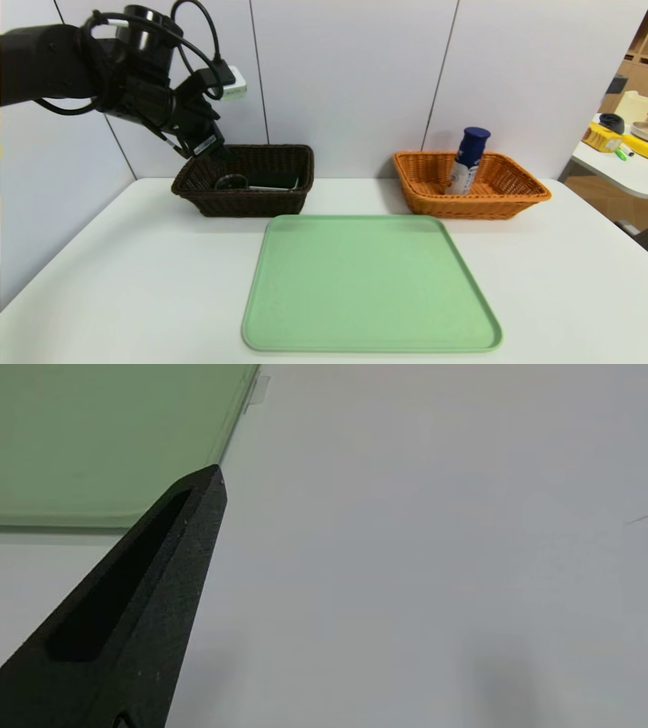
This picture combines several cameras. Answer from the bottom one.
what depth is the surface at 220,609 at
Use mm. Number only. 241
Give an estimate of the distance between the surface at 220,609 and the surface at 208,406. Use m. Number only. 0.147
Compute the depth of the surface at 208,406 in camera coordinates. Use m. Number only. 0.341
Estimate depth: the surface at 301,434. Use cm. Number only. 32.0
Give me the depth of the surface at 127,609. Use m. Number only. 0.084
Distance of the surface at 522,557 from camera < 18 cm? no
